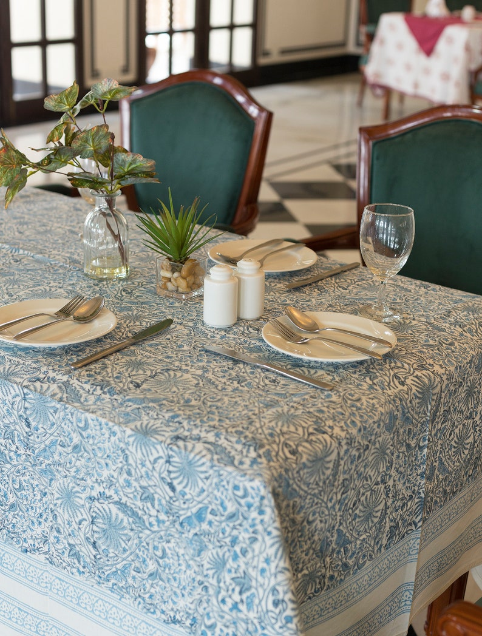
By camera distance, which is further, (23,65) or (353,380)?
(23,65)

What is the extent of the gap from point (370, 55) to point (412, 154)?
4927 millimetres

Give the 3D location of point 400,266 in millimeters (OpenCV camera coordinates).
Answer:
(247, -79, 1227)

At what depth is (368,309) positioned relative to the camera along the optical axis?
1248 mm

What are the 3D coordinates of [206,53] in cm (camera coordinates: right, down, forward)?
(-32, -243, 727)

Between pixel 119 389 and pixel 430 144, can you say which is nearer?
pixel 119 389

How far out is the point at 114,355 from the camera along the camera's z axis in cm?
106

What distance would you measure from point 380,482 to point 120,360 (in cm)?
37

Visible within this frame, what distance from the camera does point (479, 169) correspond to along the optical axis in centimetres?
176

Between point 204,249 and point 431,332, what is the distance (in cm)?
53

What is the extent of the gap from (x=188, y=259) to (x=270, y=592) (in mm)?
625

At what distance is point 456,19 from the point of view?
6.19 m

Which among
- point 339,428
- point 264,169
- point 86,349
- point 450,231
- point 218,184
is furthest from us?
point 264,169

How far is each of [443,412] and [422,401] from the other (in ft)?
0.22

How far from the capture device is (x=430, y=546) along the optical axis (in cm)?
111

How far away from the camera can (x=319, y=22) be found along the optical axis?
8.70m

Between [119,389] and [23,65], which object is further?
[23,65]

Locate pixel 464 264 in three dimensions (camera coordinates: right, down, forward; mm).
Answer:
(512, -121, 1811)

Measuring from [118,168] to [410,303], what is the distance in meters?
0.52

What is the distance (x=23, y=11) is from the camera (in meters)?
5.46

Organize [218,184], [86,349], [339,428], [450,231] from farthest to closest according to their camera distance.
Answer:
1. [218,184]
2. [450,231]
3. [86,349]
4. [339,428]

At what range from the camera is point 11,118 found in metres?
5.68

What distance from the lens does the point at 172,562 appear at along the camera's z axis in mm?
853
